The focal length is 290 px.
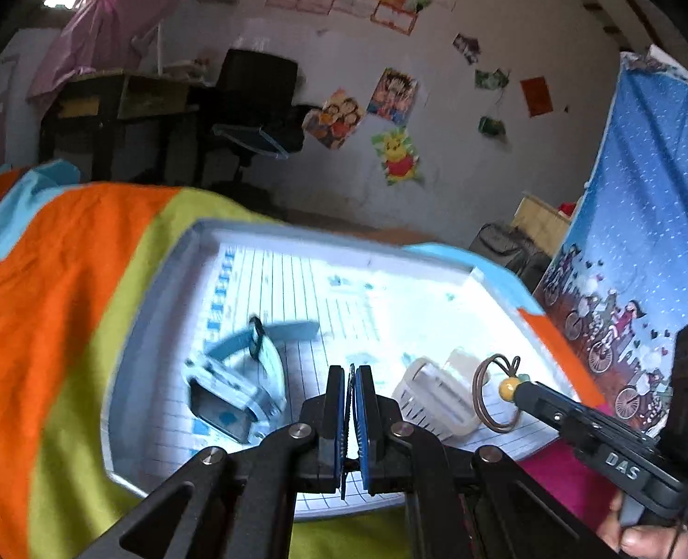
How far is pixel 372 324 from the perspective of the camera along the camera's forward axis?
0.248 m

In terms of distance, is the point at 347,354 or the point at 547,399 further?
the point at 347,354

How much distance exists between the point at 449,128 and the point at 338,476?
84.84 inches

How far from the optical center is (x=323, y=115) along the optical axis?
5.330ft

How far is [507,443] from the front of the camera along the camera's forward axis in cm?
16.8

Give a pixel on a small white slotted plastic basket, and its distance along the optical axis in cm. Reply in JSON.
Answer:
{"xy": [433, 398], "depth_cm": 16.0}

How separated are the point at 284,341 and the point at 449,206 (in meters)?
2.155

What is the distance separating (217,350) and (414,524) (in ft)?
0.438

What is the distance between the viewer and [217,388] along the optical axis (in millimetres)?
112

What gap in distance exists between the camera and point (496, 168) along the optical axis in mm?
1921

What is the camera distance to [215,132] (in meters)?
1.051

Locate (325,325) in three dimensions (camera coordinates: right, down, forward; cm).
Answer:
(-1.5, 3.7, 22.9)

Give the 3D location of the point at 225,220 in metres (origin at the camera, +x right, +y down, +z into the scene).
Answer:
(-0.119, -0.061, 0.267)

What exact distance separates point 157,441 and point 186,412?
27mm

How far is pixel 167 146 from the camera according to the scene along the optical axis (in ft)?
4.996

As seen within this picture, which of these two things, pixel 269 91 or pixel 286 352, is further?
pixel 269 91

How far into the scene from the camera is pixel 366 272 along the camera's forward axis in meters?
0.321

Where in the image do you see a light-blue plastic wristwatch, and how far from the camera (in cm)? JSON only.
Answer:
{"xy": [234, 391], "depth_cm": 11.4}

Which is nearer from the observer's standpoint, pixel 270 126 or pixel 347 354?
pixel 347 354
